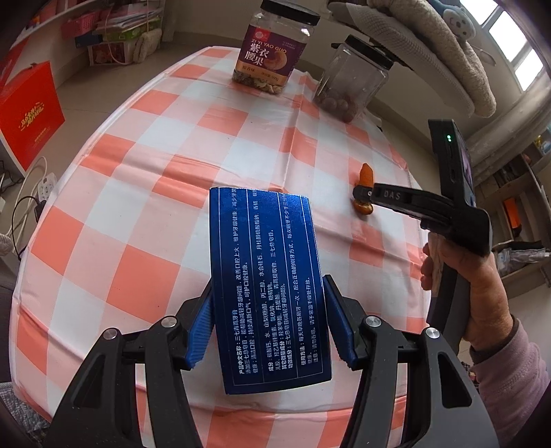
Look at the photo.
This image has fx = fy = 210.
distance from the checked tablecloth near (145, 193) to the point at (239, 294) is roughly 15.2 cm
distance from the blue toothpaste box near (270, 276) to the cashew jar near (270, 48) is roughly 32.0 cm
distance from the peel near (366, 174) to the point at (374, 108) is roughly 115.1 cm
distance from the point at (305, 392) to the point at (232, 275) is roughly 14.8 cm
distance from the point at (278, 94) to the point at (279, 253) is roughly 32.3 cm
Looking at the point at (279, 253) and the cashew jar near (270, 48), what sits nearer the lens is the point at (279, 253).
